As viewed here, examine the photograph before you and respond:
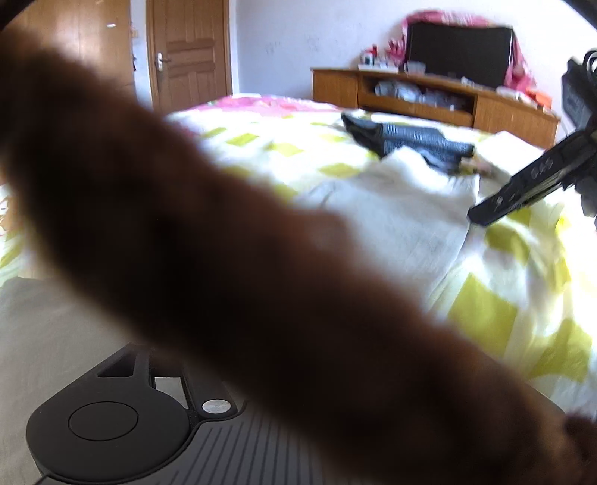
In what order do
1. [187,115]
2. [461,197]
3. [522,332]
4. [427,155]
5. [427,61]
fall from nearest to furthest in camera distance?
1. [522,332]
2. [461,197]
3. [427,155]
4. [187,115]
5. [427,61]

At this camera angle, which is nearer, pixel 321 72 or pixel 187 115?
pixel 187 115

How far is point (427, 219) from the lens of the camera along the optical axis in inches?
9.91

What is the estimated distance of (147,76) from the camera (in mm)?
1872

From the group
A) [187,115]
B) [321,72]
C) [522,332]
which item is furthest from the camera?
[321,72]

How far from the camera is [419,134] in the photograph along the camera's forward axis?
0.37 m

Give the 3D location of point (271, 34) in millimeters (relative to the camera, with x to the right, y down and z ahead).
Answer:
(-268, -1982, 1913)

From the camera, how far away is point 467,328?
0.15m

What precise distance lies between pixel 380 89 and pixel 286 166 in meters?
1.16

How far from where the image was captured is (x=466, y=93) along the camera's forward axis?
863 millimetres

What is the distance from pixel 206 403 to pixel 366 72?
58.69 inches

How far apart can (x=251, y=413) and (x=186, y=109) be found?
2.93 metres

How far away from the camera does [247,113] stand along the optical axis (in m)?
0.70

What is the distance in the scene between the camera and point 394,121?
2.120ft

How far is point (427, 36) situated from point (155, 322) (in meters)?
1.62

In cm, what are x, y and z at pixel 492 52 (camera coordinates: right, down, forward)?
(94.2, -100.2, 84.1)

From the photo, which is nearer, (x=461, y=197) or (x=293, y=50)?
(x=461, y=197)

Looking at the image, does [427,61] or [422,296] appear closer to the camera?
[422,296]

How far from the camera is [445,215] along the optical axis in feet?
0.85

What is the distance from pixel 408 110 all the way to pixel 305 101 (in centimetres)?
48.6

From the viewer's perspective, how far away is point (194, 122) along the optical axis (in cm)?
65.7

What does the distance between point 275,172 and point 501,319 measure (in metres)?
0.29

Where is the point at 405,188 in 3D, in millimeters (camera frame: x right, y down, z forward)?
(122, -79, 304)
